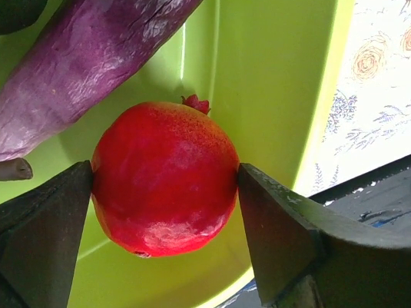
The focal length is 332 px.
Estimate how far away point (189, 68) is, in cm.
18.1
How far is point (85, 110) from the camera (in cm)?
14.4
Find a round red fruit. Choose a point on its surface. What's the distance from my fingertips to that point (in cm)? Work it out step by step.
Where the fingertips would meet: at (163, 169), depth ~ 14.9 cm
Round red fruit: at (160, 192), depth ~ 12.9 cm
Forward = object depth - fingertip depth = 12.9 - 14.9 = -2.0 cm
Right of the fingertips ~ -0.1 cm
Down from the fingertips ~ 0.7 cm
Distance = sqrt(forward**2 + right**2 + down**2) = sqrt((-2.0)**2 + (-0.1)**2 + 0.7**2) = 2.1 cm
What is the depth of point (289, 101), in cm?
13.7
